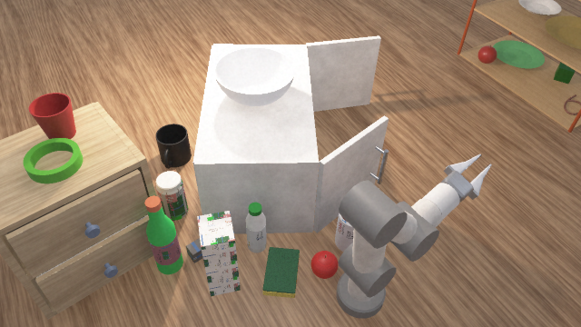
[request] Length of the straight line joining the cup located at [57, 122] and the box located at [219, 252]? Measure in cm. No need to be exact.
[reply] 41
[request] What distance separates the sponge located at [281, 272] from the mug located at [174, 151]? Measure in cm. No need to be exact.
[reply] 46
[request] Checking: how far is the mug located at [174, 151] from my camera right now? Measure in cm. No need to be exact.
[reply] 130
